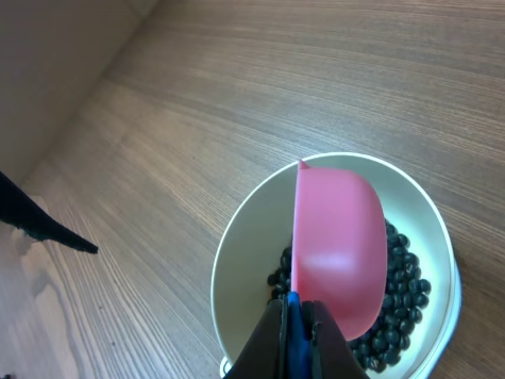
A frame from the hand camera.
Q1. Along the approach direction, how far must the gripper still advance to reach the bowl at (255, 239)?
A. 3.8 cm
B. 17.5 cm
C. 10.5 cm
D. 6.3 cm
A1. B

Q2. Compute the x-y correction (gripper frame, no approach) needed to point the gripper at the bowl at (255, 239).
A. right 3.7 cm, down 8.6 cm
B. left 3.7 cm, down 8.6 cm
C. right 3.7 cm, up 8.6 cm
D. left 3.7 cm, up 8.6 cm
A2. B

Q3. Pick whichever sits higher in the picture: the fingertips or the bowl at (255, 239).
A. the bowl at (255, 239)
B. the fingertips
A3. A

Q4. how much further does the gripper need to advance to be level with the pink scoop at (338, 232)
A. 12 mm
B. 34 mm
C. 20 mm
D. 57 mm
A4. B

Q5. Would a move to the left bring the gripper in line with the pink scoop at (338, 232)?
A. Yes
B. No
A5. B

